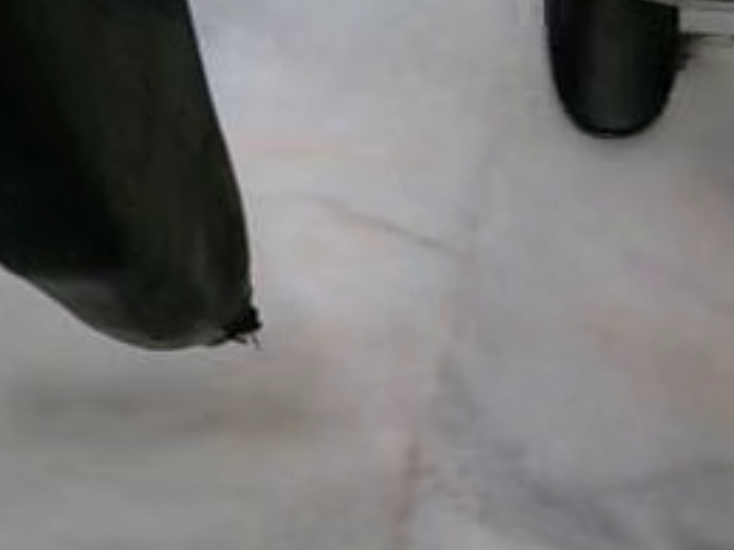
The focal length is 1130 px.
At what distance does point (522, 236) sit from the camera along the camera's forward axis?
0.629 meters

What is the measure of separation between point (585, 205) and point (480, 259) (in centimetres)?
6.5

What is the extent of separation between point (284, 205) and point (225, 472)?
0.500ft

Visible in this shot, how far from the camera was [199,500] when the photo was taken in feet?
2.136

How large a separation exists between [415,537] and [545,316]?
146 mm

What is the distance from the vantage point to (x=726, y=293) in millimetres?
614

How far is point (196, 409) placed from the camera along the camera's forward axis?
25.69 inches

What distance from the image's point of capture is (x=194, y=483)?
652mm

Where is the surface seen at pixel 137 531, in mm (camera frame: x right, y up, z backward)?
(-130, -147, -656)

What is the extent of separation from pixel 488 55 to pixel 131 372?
264 mm

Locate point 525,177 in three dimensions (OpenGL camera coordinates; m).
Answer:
(0.088, 0.053, -0.629)

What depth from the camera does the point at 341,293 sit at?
0.642m

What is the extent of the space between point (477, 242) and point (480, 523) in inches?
6.22

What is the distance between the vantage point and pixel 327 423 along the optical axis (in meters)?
0.642

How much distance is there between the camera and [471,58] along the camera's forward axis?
63.3cm

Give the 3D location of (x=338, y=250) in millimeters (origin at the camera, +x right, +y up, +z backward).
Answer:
(-14, 12, -643)

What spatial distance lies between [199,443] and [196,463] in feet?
0.038

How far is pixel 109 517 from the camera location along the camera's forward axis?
2.161 ft
